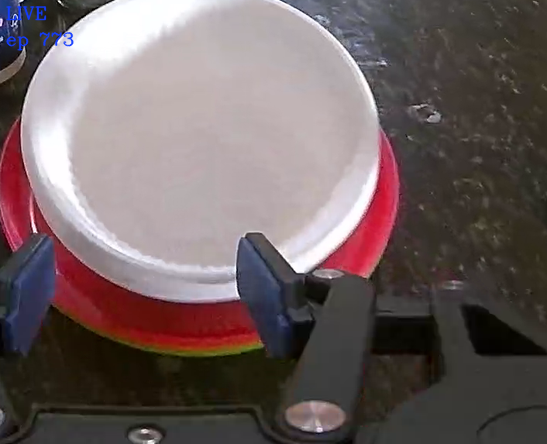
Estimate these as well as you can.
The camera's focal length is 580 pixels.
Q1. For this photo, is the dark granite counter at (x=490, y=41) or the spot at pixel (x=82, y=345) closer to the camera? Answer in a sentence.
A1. Looking at the dark granite counter at (x=490, y=41) and the spot at pixel (x=82, y=345), the camera sits closer to the spot at pixel (x=82, y=345).

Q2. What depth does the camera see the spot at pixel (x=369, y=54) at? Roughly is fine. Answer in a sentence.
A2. The spot at pixel (x=369, y=54) is at a depth of 38 cm.

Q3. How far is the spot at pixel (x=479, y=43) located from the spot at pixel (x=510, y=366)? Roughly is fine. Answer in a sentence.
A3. The straight-line distance between the spot at pixel (x=479, y=43) and the spot at pixel (x=510, y=366) is 38 cm.

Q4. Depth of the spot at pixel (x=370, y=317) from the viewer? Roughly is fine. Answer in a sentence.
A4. The spot at pixel (x=370, y=317) has a depth from the camera of 9 cm.

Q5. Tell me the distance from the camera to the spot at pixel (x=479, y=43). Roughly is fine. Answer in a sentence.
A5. The spot at pixel (x=479, y=43) is at a depth of 40 cm.

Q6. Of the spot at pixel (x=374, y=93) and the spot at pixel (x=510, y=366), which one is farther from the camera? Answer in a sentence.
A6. Depth comparison of the spot at pixel (x=510, y=366) and the spot at pixel (x=374, y=93): the farther is the spot at pixel (x=374, y=93).

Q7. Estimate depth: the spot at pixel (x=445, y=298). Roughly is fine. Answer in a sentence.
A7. In this image, the depth of the spot at pixel (x=445, y=298) is roughly 10 cm.

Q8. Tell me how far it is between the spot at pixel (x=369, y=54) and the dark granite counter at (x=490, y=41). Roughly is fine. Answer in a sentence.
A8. The actual distance between the spot at pixel (x=369, y=54) and the dark granite counter at (x=490, y=41) is close to 11 cm.

